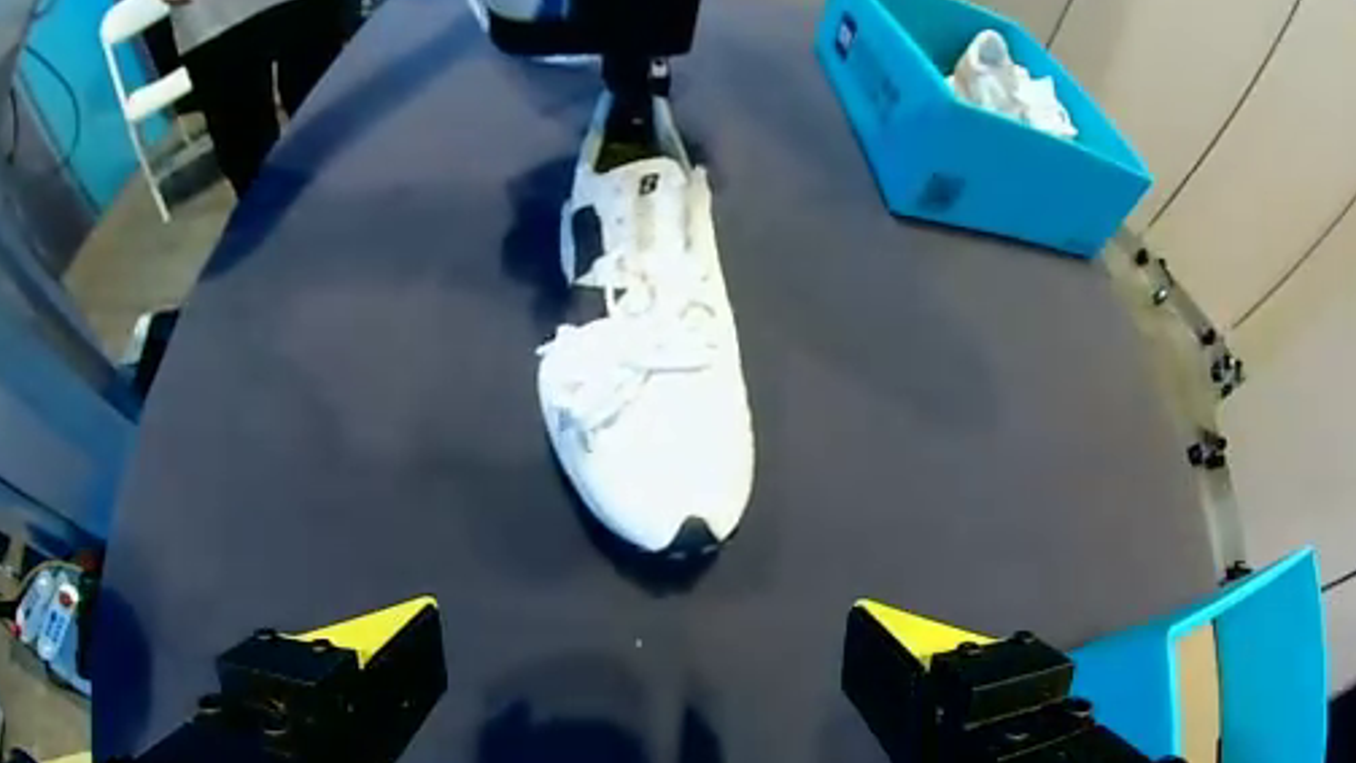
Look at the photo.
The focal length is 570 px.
the depth move for the box at x=961, y=165 to reach the shoe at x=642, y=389, relative to the camera, is closer
Vertical direction of the box at x=961, y=165 from the shoe in the frame: up
Carrying the shoe to the box at x=961, y=165 means a horizontal move to the right in the frame.
